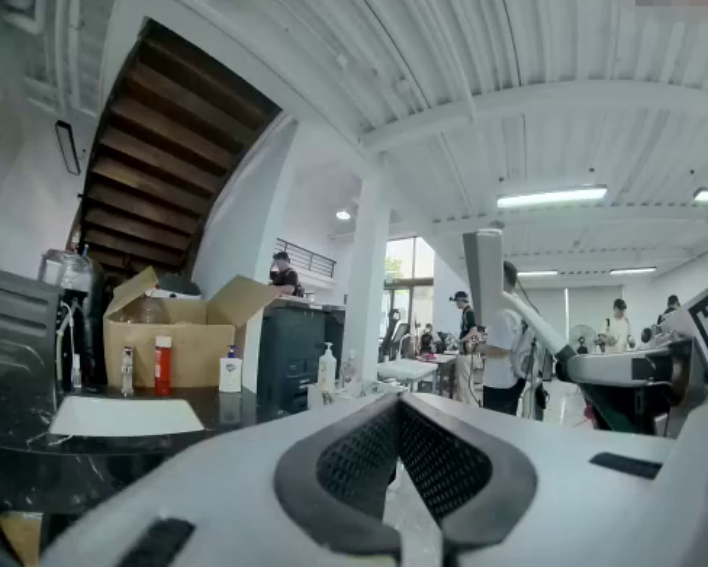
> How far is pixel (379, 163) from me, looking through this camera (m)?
About 2.04 m from the camera.
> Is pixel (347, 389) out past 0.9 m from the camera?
Yes.
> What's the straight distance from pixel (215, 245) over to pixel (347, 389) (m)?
Roughly 1.83 m in a straight line.
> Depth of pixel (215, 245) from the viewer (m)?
Close to 2.05 m.
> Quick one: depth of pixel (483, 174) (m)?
Depth: 2.02 m.
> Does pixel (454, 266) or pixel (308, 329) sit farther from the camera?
Looks like pixel (454, 266).
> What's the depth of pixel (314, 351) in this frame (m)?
Pixel (314, 351) sits about 1.74 m away.
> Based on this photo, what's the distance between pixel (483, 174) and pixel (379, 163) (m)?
Looks like 1.18 m.
